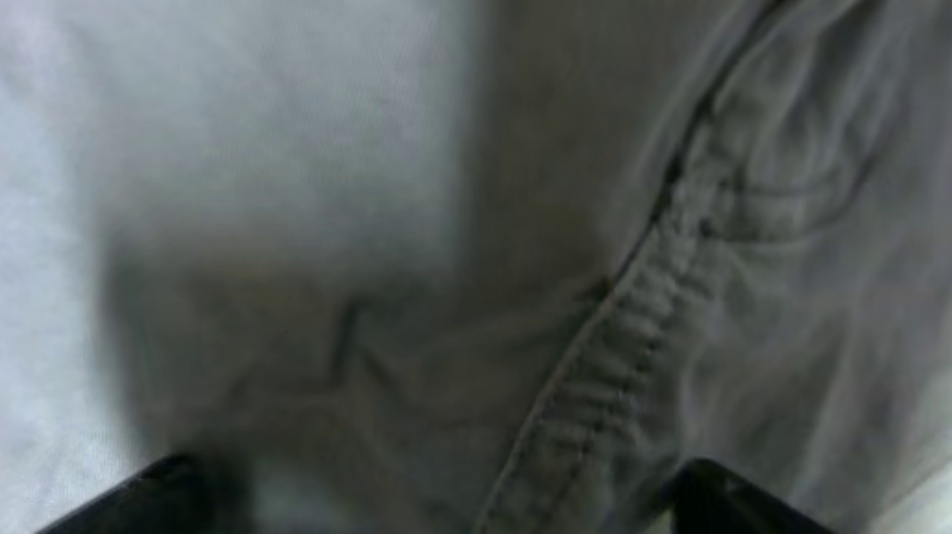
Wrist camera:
the grey cloth at x=361, y=250 distance along gripper axis = 2.3 centimeters
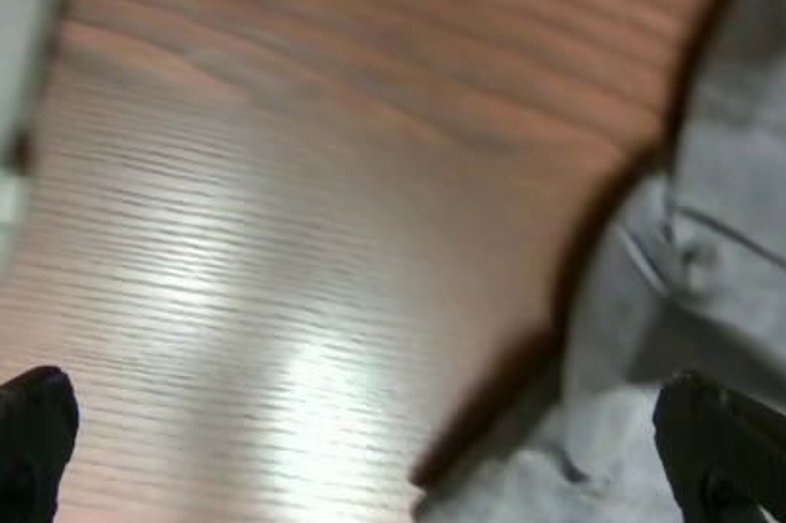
the grey cloth at x=783, y=271 distance along gripper axis = 12.5 centimeters
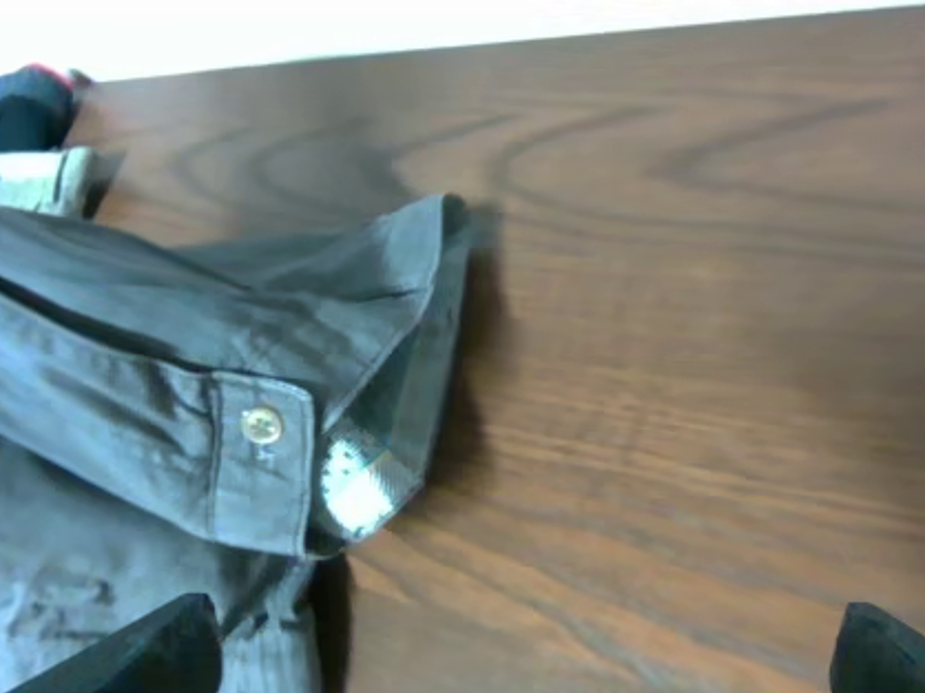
the button at x=260, y=419 distance along gripper axis = 15.6 centimeters
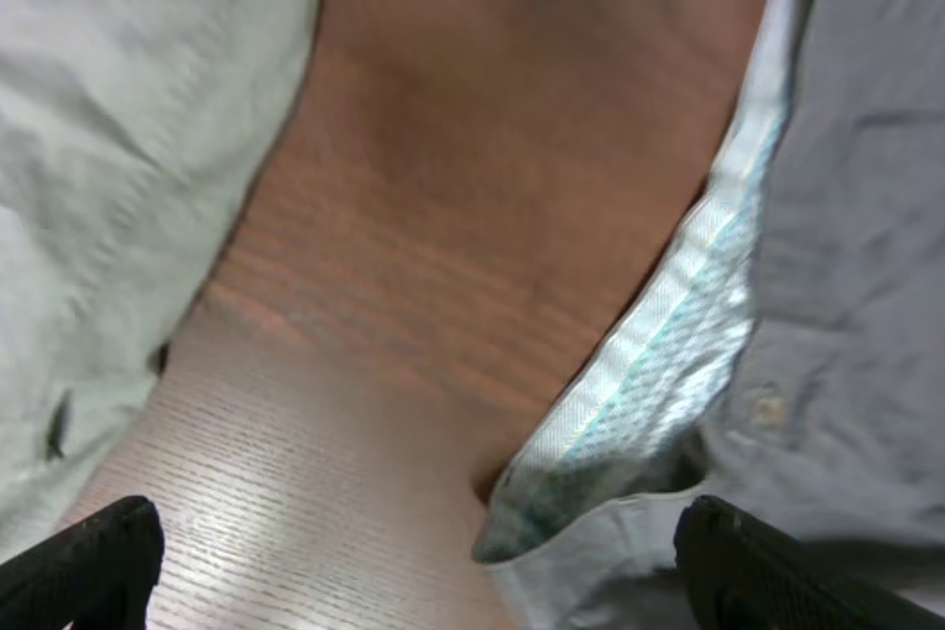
the grey cloth at x=838, y=441 distance along gripper axis = 20.1 centimeters
